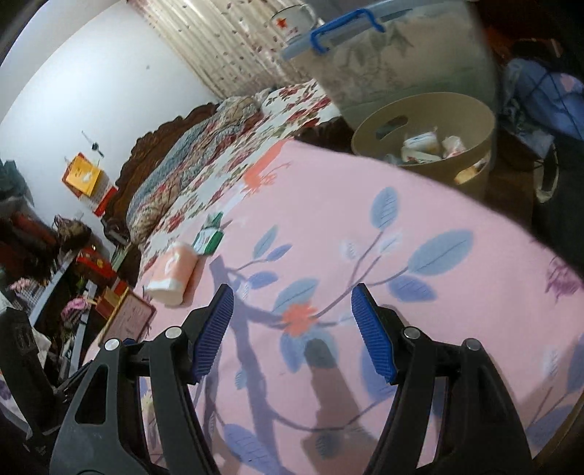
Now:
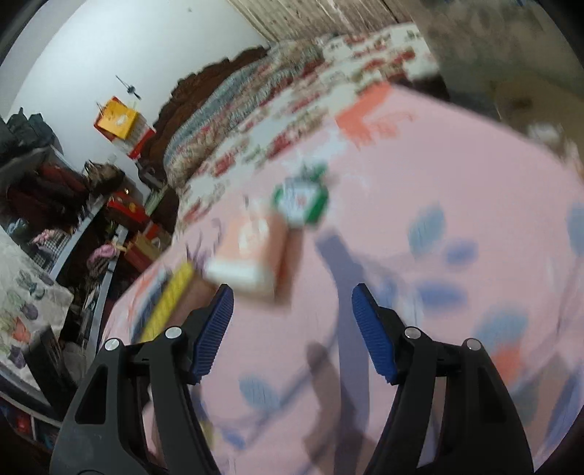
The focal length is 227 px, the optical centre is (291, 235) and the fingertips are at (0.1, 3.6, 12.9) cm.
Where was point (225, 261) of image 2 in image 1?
[156, 281]
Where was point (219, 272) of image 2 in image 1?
[152, 288]
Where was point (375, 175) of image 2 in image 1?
[250, 215]
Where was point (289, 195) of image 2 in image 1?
[201, 237]
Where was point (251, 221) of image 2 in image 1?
[172, 254]
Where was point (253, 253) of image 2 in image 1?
[170, 272]
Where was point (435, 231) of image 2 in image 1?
[268, 244]
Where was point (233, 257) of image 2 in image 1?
[160, 278]
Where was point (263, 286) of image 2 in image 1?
[174, 292]
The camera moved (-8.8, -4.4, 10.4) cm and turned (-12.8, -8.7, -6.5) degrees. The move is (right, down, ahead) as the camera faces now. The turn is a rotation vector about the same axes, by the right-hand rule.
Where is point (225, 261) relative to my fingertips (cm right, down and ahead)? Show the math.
Match in image 1: (156, 281)
Lens distortion: too large to triangulate
Depth by eye ≈ 20.0 cm
Right of the camera ≈ -6.0 cm
Down from the camera ≈ 2.4 cm
Offset = (right, down, depth) - fingertips = (-6.0, 2.4, 20.0) - (0.1, 3.6, 12.9) = (-6.1, -1.2, 7.1) cm
Between the fingers? no
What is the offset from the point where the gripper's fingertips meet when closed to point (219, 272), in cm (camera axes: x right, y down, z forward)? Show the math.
Match in image 1: (152, 288)
Lens distortion: too large to triangulate
Depth by eye ≈ 19.3 cm
Right of the camera ≈ -6.4 cm
Down from the camera ≈ 3.4 cm
Offset = (right, down, depth) - fingertips = (-6.4, 3.4, 19.3) - (0.1, 3.6, 12.9) = (-6.5, -0.2, 6.4) cm
Between the fingers? no
